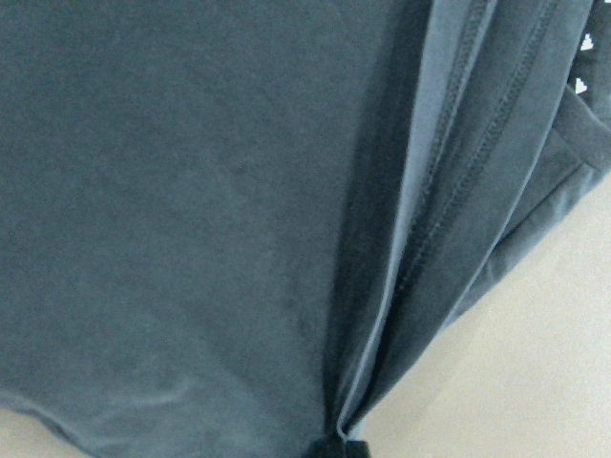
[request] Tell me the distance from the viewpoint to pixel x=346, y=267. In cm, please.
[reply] 16.4 cm
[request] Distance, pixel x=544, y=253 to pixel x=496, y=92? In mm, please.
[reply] 74 mm
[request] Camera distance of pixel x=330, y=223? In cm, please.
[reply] 16.4 cm
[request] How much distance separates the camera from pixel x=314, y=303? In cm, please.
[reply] 16.2 cm
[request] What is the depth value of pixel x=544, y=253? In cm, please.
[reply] 19.3 cm
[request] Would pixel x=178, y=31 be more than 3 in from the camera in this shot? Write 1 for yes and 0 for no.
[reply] 1
